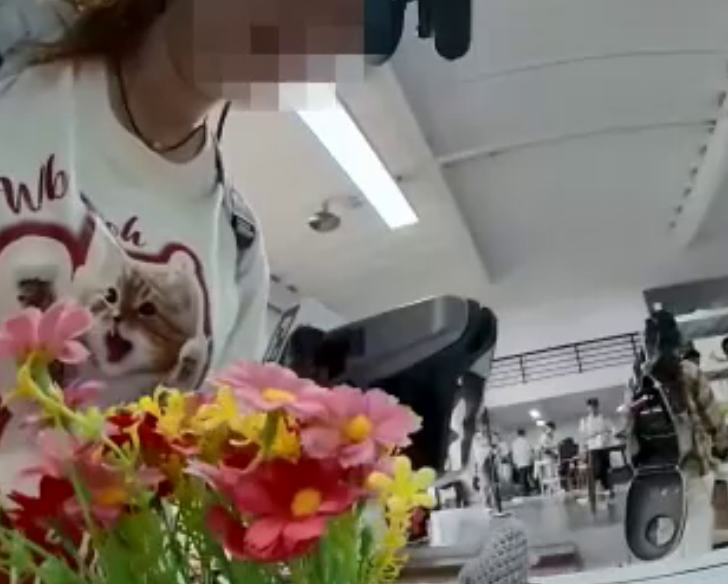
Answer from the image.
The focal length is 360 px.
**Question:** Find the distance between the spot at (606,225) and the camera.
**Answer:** 9.5 ft

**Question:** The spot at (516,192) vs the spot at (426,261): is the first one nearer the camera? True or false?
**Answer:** true

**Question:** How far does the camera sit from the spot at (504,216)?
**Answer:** 9.7 ft

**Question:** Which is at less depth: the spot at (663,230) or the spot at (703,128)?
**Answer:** the spot at (703,128)

